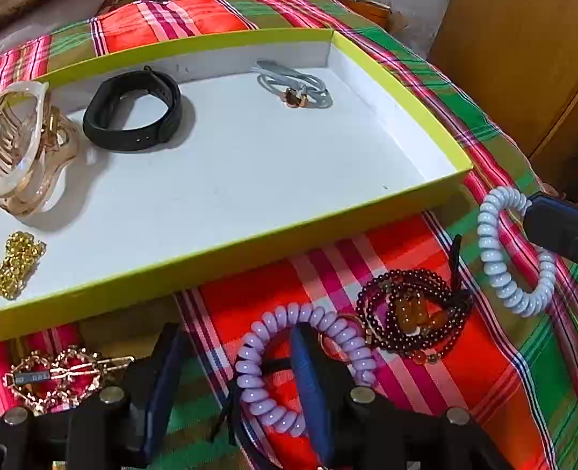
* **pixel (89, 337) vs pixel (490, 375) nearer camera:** pixel (89, 337)
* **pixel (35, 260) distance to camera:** 11.6 cm
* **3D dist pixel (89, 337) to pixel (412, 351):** 13.6 cm
